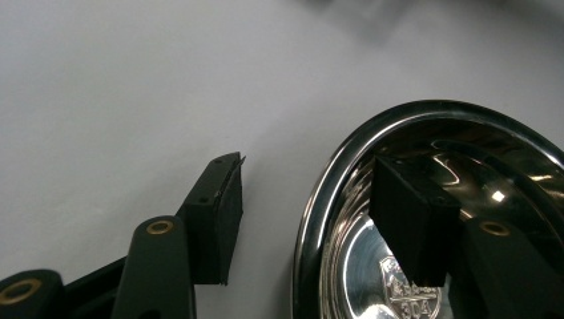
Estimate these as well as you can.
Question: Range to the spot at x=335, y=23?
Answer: Roughly 17.4 cm.

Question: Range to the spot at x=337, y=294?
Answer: Roughly 11.8 cm.

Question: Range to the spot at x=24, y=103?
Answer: Roughly 11.9 cm.

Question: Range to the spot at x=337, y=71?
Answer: Roughly 16.3 cm.

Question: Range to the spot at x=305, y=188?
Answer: Roughly 13.6 cm.

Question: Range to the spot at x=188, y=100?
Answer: Roughly 13.6 cm.

